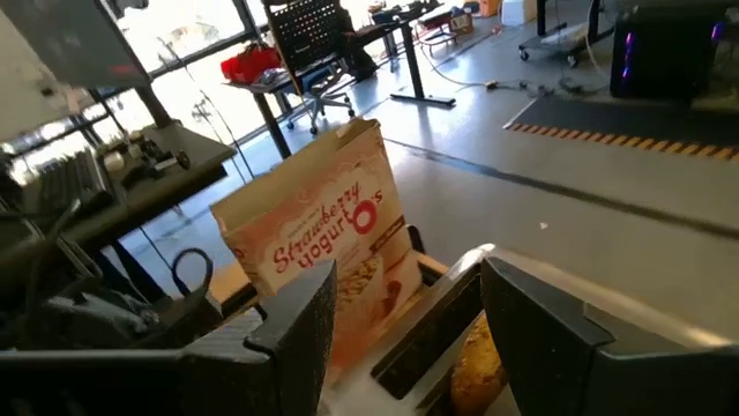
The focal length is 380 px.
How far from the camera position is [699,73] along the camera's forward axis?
2.229m

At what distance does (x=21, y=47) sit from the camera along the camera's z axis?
2.241 m

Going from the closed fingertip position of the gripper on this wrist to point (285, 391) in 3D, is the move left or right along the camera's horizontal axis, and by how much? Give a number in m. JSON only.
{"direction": "left", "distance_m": 0.026}

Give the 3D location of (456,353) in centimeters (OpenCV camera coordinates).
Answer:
(5.8, 10.4, 27.1)

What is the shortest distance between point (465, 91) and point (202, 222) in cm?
252.6

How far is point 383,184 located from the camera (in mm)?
448

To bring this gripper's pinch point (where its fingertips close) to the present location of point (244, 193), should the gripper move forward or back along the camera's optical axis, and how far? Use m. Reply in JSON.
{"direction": "forward", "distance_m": 0.251}

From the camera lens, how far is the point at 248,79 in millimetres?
2530

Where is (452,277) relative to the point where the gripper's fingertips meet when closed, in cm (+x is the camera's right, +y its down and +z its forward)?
(5.8, 4.3, 23.1)

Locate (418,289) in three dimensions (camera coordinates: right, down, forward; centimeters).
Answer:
(6.4, 12.0, 56.7)

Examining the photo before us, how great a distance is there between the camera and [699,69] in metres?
2.216

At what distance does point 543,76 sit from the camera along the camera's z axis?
322.0 centimetres

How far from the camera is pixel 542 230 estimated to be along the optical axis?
73.03 inches

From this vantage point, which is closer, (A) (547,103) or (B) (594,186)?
(B) (594,186)

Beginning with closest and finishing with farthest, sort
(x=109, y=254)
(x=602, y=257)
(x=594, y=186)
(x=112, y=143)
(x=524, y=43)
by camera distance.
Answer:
(x=109, y=254) < (x=112, y=143) < (x=602, y=257) < (x=594, y=186) < (x=524, y=43)

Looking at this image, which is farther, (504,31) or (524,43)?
(504,31)

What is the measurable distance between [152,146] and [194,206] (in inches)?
87.13

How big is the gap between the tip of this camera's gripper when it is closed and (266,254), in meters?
0.269

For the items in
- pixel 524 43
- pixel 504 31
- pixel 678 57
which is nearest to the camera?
pixel 678 57

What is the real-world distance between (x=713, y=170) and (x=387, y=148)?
78.73 inches

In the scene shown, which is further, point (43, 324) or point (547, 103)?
point (547, 103)

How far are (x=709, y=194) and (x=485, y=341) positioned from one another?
2.085m

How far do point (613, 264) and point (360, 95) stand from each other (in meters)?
3.177

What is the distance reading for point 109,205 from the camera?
30.50 inches

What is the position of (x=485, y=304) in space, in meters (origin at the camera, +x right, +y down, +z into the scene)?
(0.030, 0.026, 0.101)

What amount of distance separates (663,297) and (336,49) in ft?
7.099

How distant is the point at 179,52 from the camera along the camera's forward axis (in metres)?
3.281
